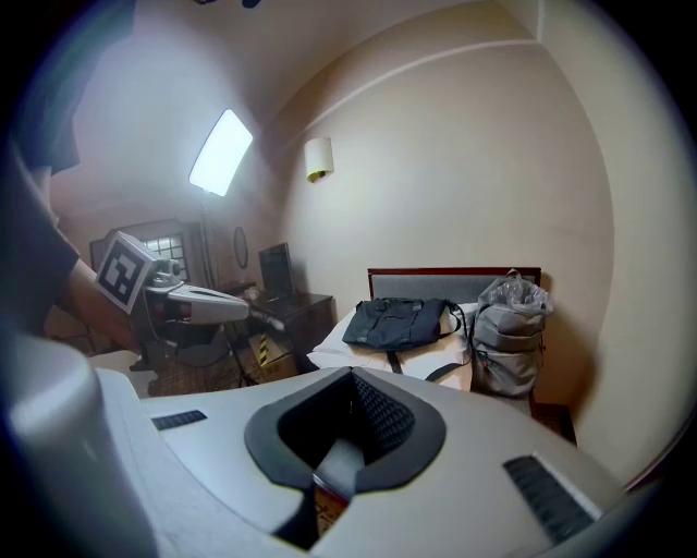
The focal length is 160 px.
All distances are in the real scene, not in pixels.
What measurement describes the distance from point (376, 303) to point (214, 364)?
2022 mm

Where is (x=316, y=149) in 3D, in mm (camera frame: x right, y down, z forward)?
(-240, -955, 978)

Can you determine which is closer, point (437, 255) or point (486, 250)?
point (486, 250)

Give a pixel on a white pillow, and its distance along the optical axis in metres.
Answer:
(335,351), 0.804 metres

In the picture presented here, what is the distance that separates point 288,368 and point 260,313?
1.669 feet

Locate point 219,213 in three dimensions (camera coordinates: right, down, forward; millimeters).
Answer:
(-2609, -1406, 2644)

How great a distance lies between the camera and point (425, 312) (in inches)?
25.72

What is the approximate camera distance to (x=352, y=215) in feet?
3.368

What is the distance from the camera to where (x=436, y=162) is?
2.120ft

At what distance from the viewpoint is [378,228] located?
929mm

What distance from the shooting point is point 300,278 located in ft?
5.204

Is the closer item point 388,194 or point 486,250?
point 486,250

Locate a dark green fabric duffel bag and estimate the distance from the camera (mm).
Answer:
(399, 319), 715 mm

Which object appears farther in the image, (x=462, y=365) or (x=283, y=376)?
(x=283, y=376)

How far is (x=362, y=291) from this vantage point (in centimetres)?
111.3

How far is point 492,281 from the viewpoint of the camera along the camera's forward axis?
0.592 meters

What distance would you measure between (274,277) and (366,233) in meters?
0.988

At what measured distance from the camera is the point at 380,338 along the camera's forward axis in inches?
25.94

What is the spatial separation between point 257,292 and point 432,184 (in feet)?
5.539

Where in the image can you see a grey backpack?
(510, 340)
